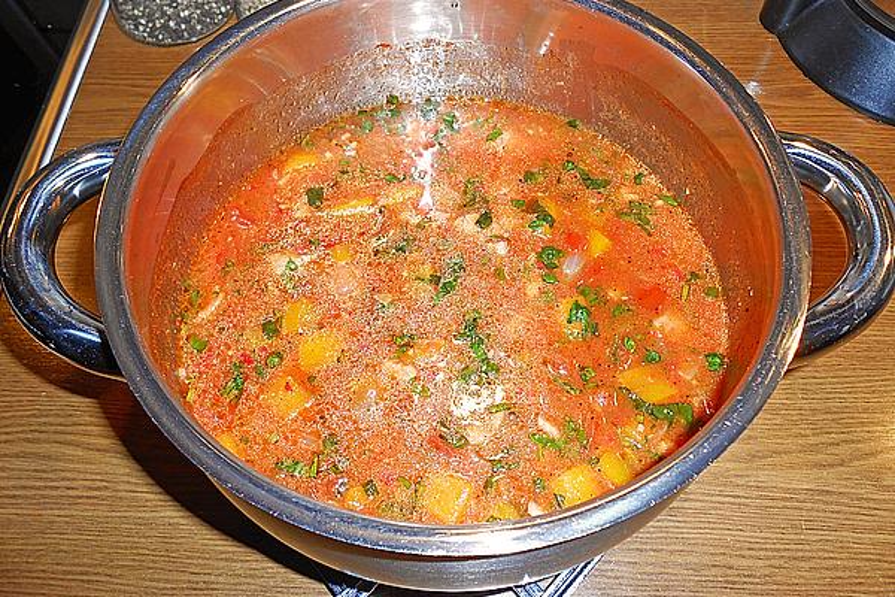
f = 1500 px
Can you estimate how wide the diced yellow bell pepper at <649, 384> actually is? around 1.3cm
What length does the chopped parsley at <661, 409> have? around 2.7cm
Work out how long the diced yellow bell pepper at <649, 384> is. around 2.1cm
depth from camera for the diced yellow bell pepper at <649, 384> around 53.0cm
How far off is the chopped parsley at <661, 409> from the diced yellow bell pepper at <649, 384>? around 1.2cm
